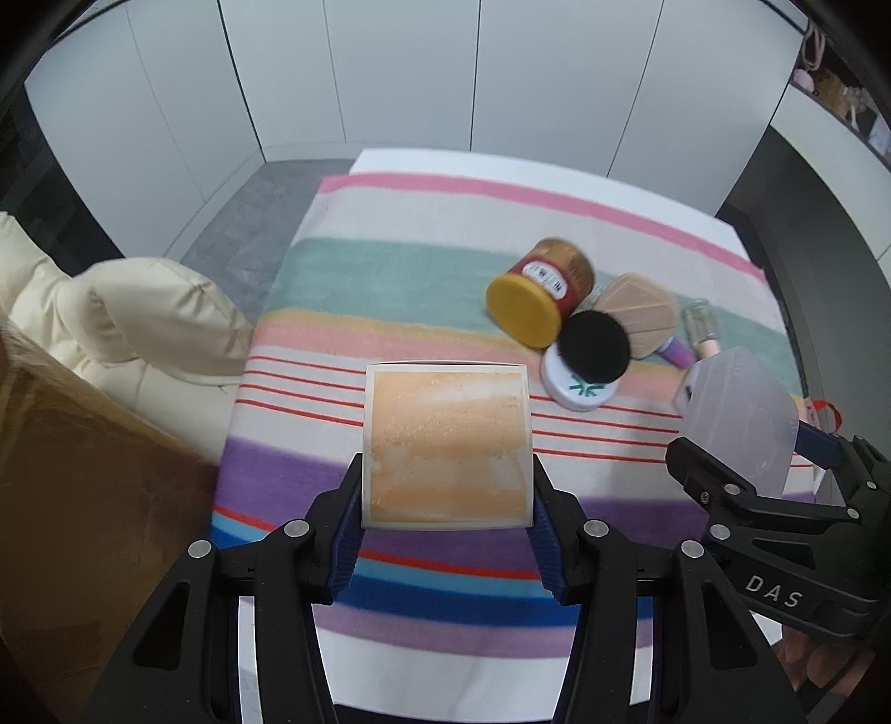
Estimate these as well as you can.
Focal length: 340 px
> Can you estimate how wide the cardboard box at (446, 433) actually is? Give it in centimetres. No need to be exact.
5 centimetres
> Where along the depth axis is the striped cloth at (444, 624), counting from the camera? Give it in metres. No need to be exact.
0.17 metres from the camera.
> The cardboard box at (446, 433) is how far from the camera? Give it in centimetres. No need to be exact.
Depth: 10 centimetres.
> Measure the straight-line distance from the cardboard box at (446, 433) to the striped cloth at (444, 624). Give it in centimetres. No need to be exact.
It's about 15 centimetres.
